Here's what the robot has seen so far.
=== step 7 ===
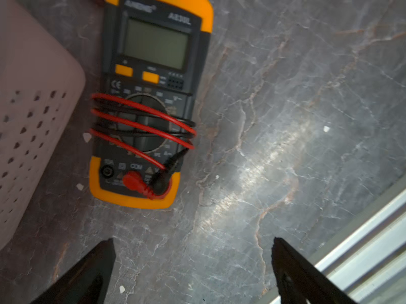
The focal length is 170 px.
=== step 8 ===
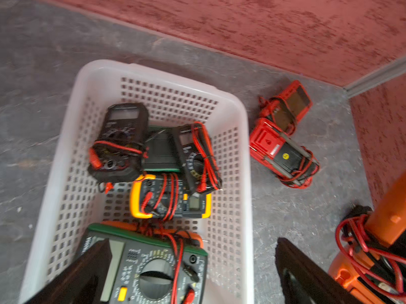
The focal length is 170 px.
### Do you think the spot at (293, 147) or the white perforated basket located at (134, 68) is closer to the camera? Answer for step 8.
white perforated basket located at (134, 68)

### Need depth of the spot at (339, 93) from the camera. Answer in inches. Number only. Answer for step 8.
24.8

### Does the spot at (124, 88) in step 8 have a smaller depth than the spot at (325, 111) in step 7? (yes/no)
no

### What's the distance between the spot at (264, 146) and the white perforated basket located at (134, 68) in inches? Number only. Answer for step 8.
11.2

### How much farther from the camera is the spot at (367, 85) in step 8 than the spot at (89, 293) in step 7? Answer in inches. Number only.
22.1

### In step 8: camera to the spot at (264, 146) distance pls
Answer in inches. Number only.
14.7

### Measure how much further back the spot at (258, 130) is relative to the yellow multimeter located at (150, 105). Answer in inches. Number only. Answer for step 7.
1.7

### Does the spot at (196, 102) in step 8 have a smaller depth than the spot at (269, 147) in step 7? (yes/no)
no

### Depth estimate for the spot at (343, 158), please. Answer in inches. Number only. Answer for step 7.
6.3

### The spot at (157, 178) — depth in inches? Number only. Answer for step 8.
10.5

